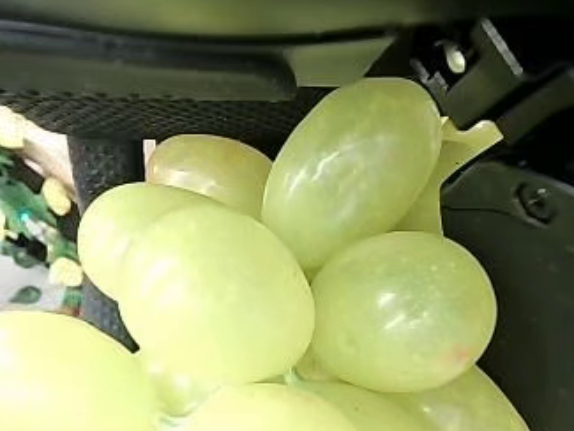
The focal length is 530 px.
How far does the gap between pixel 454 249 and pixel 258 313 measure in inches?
1.10

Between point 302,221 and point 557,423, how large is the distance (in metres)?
0.05

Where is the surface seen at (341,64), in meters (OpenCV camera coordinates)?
(0.006, -0.017, 0.068)

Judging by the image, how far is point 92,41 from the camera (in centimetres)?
6.1

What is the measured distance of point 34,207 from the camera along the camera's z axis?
1.503 feet

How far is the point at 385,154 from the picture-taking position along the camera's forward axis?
7.5 cm

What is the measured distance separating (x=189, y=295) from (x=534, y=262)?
0.04 meters

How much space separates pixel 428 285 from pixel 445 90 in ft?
0.08

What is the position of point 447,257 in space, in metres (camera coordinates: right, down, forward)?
(0.021, 0.006, 0.074)

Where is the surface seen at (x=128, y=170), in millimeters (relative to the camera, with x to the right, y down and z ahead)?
(-32, -9, 108)

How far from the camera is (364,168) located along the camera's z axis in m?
0.07

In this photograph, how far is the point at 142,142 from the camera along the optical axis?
10.6cm

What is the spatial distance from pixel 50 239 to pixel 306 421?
0.47 m

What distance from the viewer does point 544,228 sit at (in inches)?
2.67

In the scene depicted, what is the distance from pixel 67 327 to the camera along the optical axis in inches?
2.92

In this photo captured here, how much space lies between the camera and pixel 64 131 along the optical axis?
93 mm

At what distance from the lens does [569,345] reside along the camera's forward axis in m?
0.07
